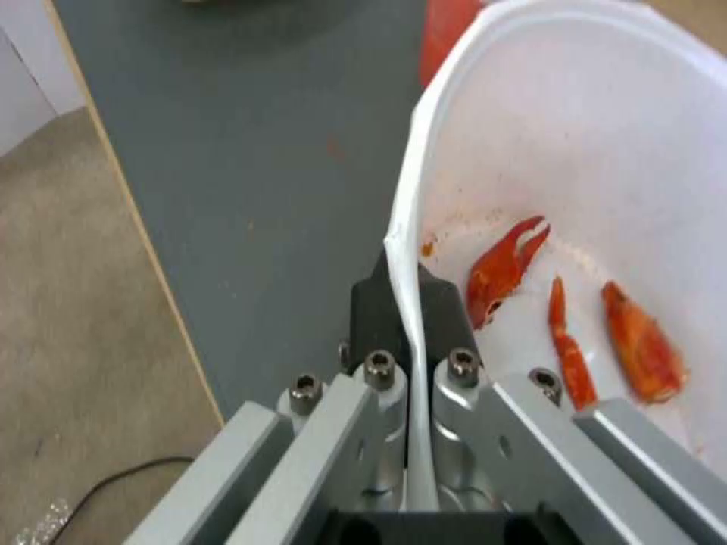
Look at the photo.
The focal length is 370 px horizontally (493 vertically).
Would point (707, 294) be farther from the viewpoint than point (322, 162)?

no

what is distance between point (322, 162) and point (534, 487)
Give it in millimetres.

218 mm

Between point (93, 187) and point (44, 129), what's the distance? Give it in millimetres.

249 mm

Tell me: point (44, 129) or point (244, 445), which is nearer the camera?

point (244, 445)

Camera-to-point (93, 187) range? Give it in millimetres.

1063 mm

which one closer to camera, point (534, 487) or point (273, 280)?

point (534, 487)

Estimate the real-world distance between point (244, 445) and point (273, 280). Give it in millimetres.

158 mm

